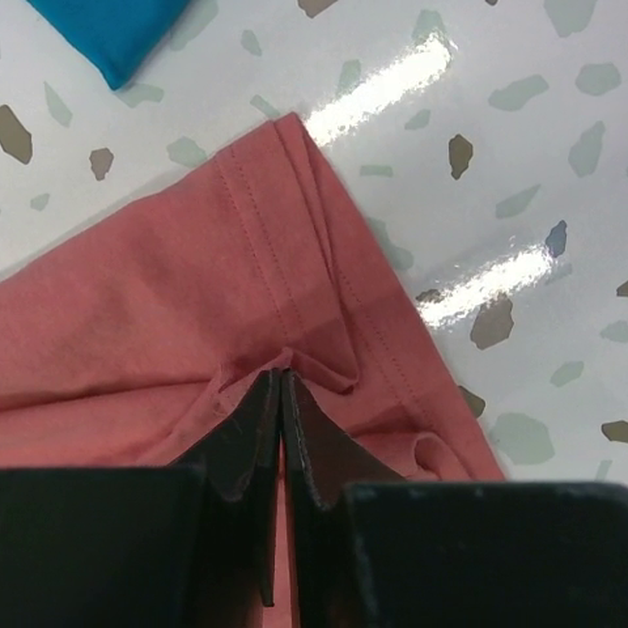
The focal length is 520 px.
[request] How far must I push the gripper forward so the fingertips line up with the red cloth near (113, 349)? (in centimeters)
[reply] Looks like 2.8 cm.
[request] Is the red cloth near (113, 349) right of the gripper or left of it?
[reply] I'm going with left.
